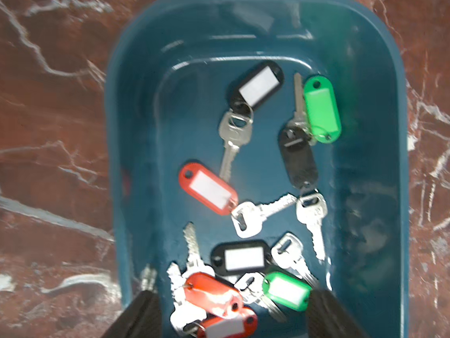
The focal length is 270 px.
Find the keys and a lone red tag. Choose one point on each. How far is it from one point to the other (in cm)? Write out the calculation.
Keys: at (241, 258), depth ≈ 20.8 cm
Lone red tag: at (209, 192), depth ≈ 20.1 cm
Gap in the image plane ≈ 5.4 cm
Depth gap = 20.8 − 20.1 = 0.7 cm
Straight-line distance = √(gap in the image plane² + depth gap²) = √(5.4² + 0.7²) = 5.4 cm
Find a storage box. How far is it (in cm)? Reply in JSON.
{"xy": [370, 146], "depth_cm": 18.2}
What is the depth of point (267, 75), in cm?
20.5
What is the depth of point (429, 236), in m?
0.245
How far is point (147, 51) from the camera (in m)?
0.151
